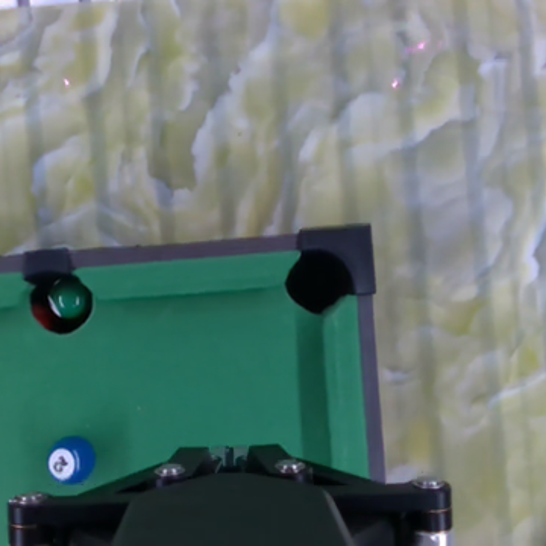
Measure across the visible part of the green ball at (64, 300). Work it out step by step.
Actual size ≈ 2.3 cm
Edges: (49, 300), (90, 300)
Size in pixels = 90 - 49 = 41 px
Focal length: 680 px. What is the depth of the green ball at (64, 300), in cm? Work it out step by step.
Distance from the camera = focal length × actual size / size in pixels = 680 × 2.3 / 41 = 38.1 cm
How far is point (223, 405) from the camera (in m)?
0.378
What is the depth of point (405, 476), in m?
0.434
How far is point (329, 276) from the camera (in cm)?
37.3
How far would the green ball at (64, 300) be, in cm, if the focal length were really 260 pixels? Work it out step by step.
Distance from the camera = focal length × actual size / size in pixels = 260 × 2.3 / 41 = 14.6 cm
